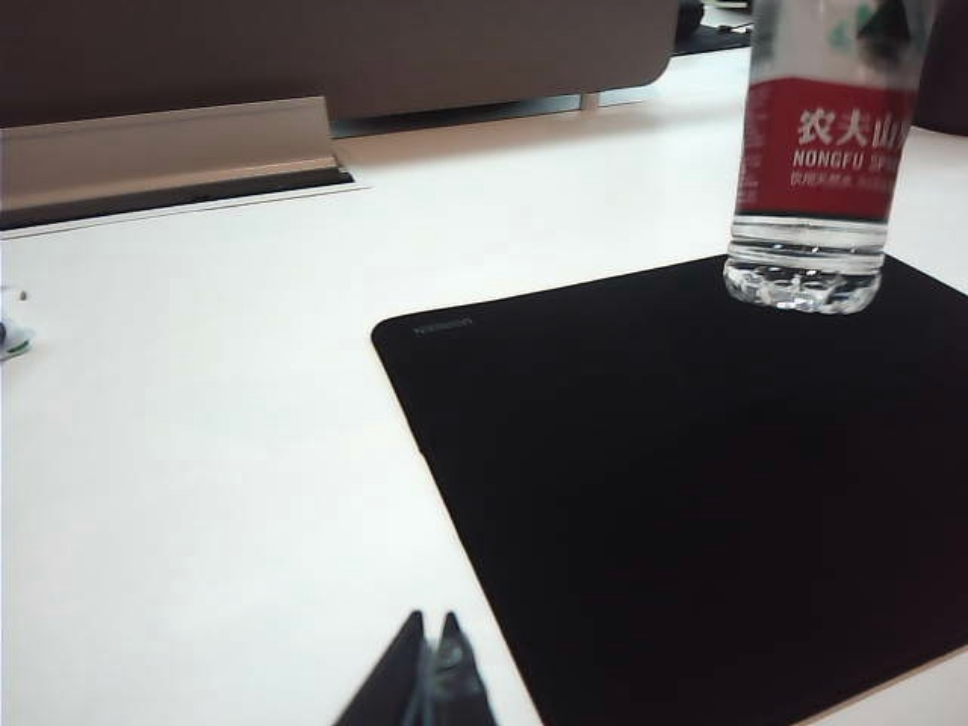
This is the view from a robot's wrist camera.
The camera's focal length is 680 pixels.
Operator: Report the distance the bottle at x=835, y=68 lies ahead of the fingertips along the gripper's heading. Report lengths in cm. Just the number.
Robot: 21.5
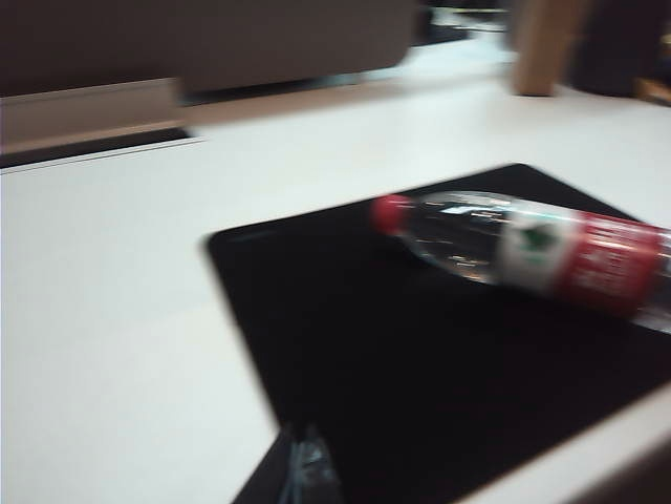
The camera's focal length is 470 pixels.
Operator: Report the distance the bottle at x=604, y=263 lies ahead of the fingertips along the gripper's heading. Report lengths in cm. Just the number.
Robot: 18.5
